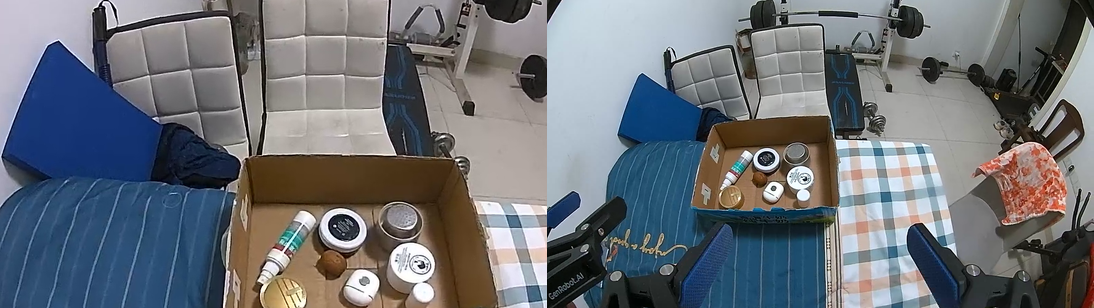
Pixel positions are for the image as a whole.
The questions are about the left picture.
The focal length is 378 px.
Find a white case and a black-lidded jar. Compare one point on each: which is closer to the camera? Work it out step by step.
White case: at (361, 288), depth ≈ 52.3 cm
Black-lidded jar: at (343, 227), depth ≈ 57.6 cm
Compare the depths: 52.3 < 57.6
Closer: white case
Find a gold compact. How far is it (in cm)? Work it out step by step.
Position in the image: (283, 297)
Edge pixels: (261, 291), (305, 306)
Apparent span = √((305 − 261)² + (306 − 291)²) = 46 px
Real span ≈ 6.4 cm
Depth = focal length × real span ÷ apparent span = 378 × 6.4 ÷ 46 = 52.6 cm
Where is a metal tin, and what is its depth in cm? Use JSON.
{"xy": [400, 222], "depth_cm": 54.4}
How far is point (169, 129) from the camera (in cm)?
103.4
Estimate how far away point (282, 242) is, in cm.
55.3
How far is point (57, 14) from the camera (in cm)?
67.0
